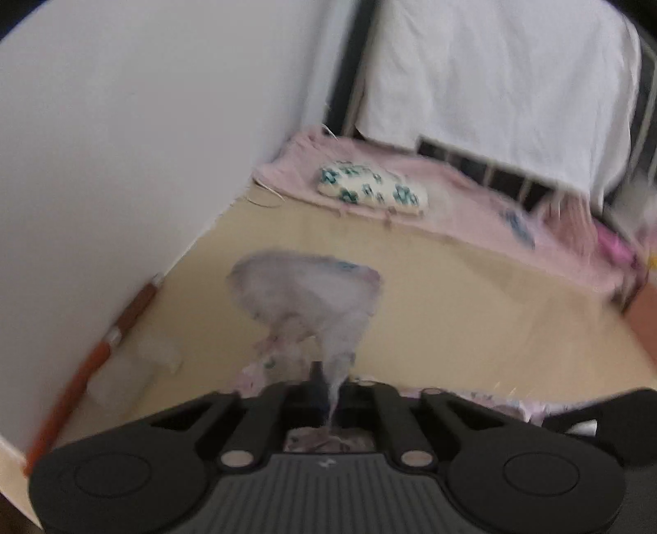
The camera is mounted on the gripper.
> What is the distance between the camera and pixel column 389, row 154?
65.6 centimeters
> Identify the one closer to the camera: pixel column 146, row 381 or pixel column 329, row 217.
Pixel column 146, row 381
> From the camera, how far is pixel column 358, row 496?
4.7 centimeters
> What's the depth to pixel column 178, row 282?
26.5 centimeters
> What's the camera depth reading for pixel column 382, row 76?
51.6 centimeters
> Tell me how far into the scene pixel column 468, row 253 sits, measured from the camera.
47.7 centimeters
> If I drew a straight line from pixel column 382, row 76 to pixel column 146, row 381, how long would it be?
66.9 centimeters
